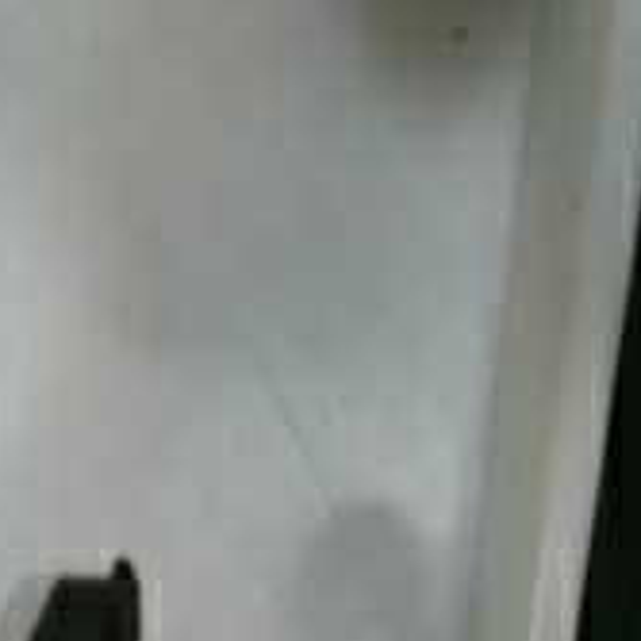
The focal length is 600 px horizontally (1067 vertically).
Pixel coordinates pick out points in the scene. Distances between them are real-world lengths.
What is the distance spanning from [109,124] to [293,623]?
0.224ft

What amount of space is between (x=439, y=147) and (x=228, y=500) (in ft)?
0.191

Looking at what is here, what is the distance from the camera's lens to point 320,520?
126 mm

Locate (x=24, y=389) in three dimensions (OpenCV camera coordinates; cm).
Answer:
(-5.7, 0.7, 12.0)

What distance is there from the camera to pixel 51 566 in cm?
12.8

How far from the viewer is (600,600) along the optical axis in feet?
0.433

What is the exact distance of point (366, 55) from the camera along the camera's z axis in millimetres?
107

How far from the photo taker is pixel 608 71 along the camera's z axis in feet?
0.354

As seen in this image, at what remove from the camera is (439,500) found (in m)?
0.126

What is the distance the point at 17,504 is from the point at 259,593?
49 mm

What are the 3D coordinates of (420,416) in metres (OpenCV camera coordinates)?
(0.020, 0.011, 0.122)

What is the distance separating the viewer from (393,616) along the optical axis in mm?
131

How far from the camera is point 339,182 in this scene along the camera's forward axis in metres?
0.112

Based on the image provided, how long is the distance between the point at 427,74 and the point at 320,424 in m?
0.044

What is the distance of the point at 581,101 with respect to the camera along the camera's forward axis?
109mm

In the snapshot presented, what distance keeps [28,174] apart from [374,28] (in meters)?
0.063

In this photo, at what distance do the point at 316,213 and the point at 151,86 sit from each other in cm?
3.2

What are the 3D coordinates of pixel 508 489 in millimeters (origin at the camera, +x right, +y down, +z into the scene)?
(39, 20, 125)
